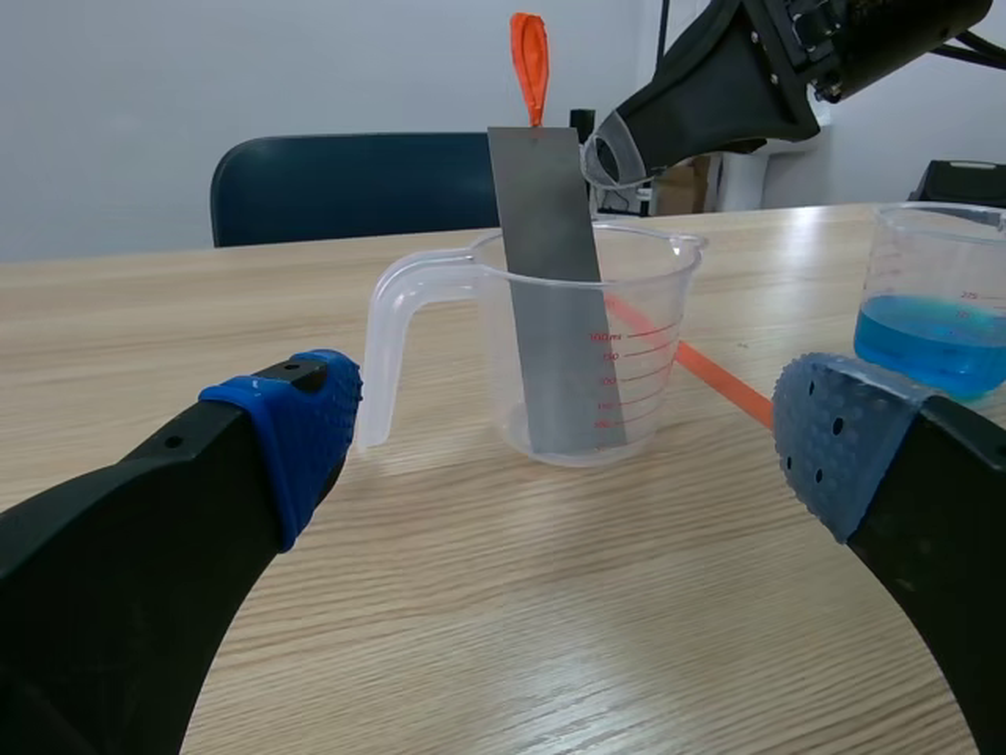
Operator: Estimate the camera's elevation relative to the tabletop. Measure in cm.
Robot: The lens's height over the tabletop is 15.2 cm.
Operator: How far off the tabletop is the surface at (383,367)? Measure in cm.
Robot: Measured up from the tabletop, the surface at (383,367) is at 4.5 cm.
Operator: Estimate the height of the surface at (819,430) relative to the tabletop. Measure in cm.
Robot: Measured up from the tabletop, the surface at (819,430) is at 10.1 cm.
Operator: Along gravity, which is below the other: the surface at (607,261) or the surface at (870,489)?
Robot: Of the surface at (607,261) and the surface at (870,489), the surface at (607,261) is lower.
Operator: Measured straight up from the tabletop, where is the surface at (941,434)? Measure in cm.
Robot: The surface at (941,434) is 11.2 cm above the tabletop.
